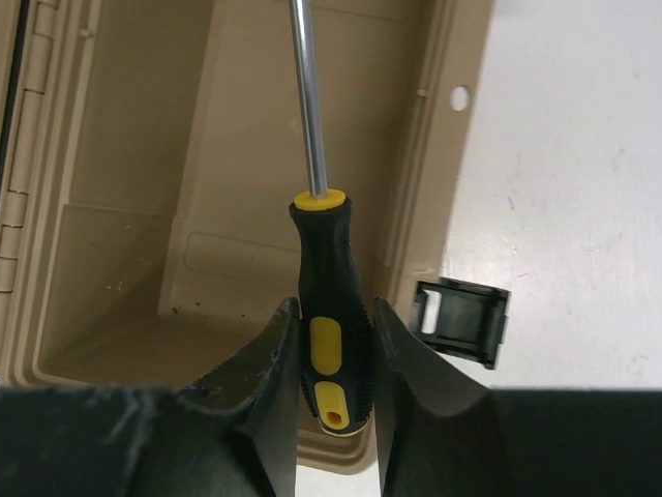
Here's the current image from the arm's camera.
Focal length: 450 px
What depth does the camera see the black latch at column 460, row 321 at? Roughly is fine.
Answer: 29 centimeters
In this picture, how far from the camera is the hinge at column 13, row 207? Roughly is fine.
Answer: 26 centimeters
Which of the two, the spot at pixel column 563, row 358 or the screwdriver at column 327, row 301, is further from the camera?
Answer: the spot at pixel column 563, row 358
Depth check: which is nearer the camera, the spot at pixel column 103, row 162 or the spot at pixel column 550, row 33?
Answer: the spot at pixel column 103, row 162
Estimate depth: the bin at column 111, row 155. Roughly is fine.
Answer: 31 centimeters
